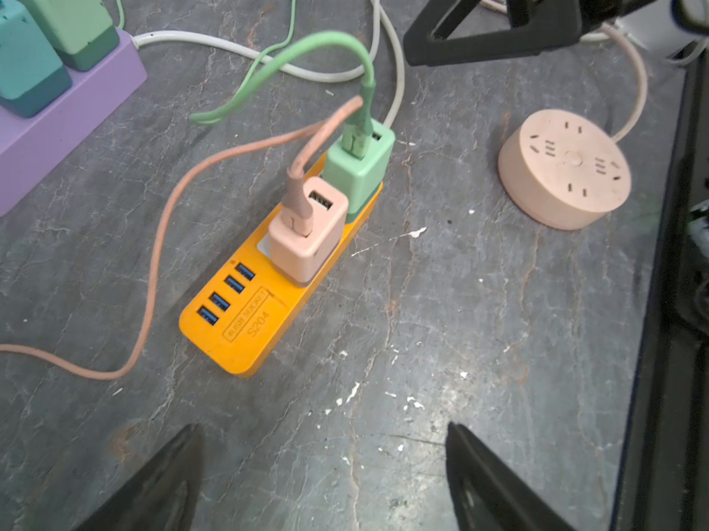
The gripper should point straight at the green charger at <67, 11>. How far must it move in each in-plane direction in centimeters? left by 16.0 cm, then up by 13.5 cm
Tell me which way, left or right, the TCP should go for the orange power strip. left
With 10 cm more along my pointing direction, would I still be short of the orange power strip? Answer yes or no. no
